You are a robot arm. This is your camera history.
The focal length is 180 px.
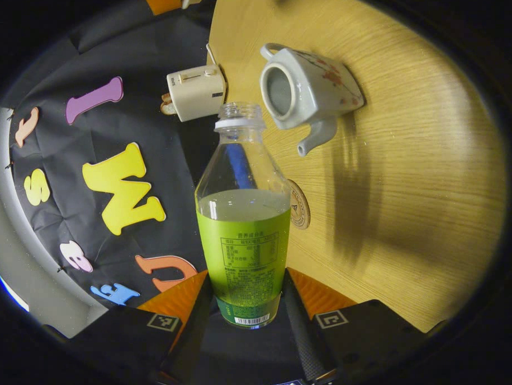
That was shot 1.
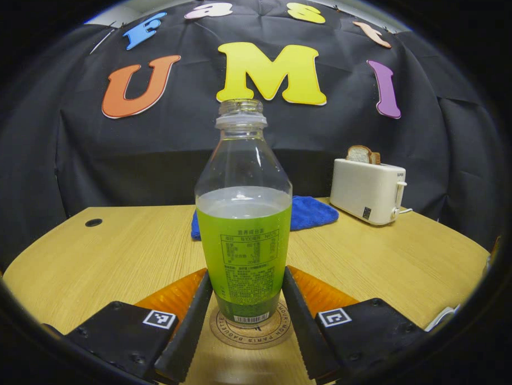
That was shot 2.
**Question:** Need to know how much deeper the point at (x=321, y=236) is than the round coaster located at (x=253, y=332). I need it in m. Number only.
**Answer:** 0.20

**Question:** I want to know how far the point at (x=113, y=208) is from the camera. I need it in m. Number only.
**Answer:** 0.41

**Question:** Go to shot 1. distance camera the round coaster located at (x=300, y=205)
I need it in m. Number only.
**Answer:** 0.29

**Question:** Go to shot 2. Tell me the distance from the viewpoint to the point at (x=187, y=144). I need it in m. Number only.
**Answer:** 0.45

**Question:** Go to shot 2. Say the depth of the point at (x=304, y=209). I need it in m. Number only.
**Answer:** 0.39

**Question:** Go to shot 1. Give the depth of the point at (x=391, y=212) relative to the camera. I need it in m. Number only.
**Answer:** 0.13

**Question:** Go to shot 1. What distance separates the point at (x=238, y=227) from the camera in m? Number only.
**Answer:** 0.09

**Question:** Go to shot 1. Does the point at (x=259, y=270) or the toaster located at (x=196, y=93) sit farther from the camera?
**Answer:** toaster located at (x=196, y=93)

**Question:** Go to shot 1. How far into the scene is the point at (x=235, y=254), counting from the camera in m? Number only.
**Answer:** 0.10

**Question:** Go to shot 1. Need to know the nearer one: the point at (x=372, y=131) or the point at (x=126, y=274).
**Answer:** point at (x=372, y=131)

